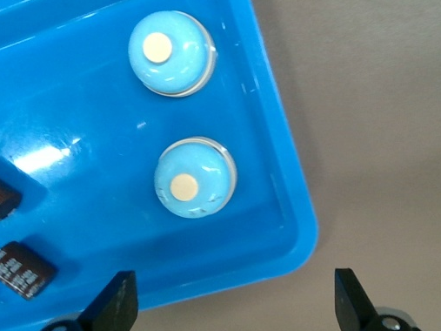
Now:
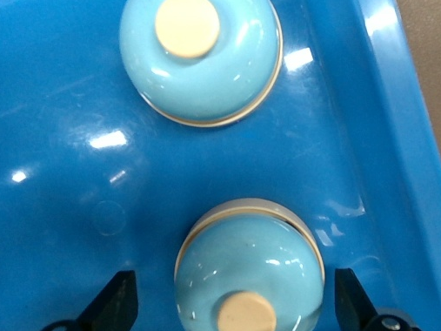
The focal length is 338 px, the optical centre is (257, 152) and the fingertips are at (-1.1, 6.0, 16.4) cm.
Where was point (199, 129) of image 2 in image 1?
[172, 98]
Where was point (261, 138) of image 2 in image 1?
[204, 104]
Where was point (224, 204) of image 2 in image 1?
[185, 138]
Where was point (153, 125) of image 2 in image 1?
[148, 96]
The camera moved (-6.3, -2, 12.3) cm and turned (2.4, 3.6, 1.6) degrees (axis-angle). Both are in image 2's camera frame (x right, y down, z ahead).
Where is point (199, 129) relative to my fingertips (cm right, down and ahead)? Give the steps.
Match in image 1: (172, 98)
Lens distortion: small
Corrected for the turn = (172, 98) rotated by (-2.4, -3.6, -1.6) degrees = (148, 114)
Shift in x = 148 - 199 = -51 px
Pixels from centre = 148 - 257 = -109 px
Depth = (focal length × move right - pixels from centre × move ahead) / shift = (338 × (-6.3) - (-109) × 12.3) / (-51) = (-2129.4 - (-1340.7)) / (-51) = -788.7 / (-51) = 15.5 cm
Right of the camera = (x - centre x) × depth / focal length = (199 - 257) × 15.5 / 338 = -2.7 cm
Down from the camera = (y - centre y) × depth / focal length = (129 - 152) × 15.5 / 338 = -1.1 cm
From the fingertips = (right, down, depth) - fingertips = (-2.7, -1.1, 15.5) - (-1.1, 6.0, 16.4) = (-1.6, -7.1, -0.9) cm
If I closed now, would that point be between the fingertips? no
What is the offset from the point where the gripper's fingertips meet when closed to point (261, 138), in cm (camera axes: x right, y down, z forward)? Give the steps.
Match in image 1: (204, 104)
Lens distortion: small
Corrected for the turn = (204, 104) rotated by (-2.4, -3.6, -1.6) degrees = (181, 120)
Shift in x = 181 - 261 = -80 px
Pixels from centre = 181 - 257 = -76 px
Depth = (focal length × move right - pixels from centre × move ahead) / shift = (338 × (-6.3) - (-76) × 12.3) / (-80) = (-2129.4 - (-934.8)) / (-80) = -1194.6 / (-80) = 14.9 cm
Right of the camera = (x - centre x) × depth / focal length = (261 - 257) × 14.9 / 338 = 0.2 cm
Down from the camera = (y - centre y) × depth / focal length = (138 - 152) × 14.9 / 338 = -0.6 cm
From the fingertips = (right, down, depth) - fingertips = (0.2, -0.6, 14.9) - (-1.1, 6.0, 16.4) = (1.3, -6.6, -1.5) cm
If I closed now, would that point be between the fingertips? no
